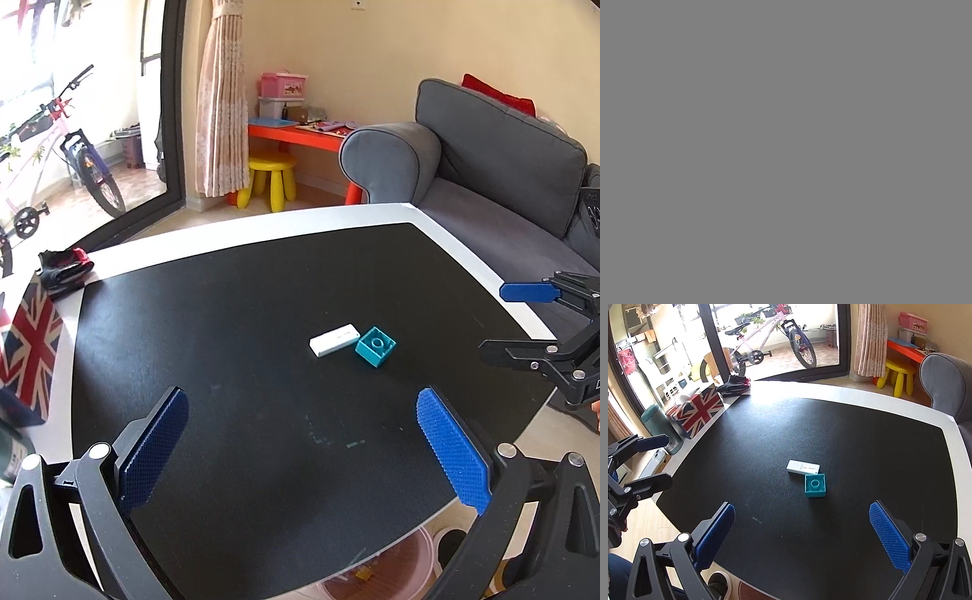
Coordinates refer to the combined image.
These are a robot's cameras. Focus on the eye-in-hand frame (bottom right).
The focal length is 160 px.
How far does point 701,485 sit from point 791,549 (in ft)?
0.748

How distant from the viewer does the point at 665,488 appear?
0.385 feet

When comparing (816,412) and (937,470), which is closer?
(937,470)

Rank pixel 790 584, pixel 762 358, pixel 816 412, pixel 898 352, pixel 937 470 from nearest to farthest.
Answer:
pixel 790 584
pixel 937 470
pixel 816 412
pixel 898 352
pixel 762 358

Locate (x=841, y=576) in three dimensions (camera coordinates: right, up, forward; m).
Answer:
(0.067, -0.171, 0.165)

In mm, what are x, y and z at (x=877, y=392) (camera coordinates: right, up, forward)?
(733, 516, 1172)

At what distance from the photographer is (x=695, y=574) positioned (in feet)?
0.141

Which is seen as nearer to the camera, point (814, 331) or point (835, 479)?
point (835, 479)

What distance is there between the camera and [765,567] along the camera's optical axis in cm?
19.1

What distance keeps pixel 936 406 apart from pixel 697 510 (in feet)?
2.552

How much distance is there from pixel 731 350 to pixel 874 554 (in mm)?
1744

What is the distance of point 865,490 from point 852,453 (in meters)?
0.080

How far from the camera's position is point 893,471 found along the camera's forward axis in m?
0.253

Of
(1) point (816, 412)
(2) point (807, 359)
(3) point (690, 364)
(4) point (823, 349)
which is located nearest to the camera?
(1) point (816, 412)

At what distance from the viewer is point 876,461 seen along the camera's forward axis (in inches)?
10.77

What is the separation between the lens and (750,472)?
30.9 cm

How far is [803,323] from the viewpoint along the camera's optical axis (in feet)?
6.531

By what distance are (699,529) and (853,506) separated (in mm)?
221

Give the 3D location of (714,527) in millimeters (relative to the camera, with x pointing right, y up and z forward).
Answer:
(-45, -44, 81)

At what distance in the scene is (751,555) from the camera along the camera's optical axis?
0.679 ft

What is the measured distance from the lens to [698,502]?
28.3cm

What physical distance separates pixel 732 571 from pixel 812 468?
0.221 metres

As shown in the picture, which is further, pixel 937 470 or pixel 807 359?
pixel 807 359
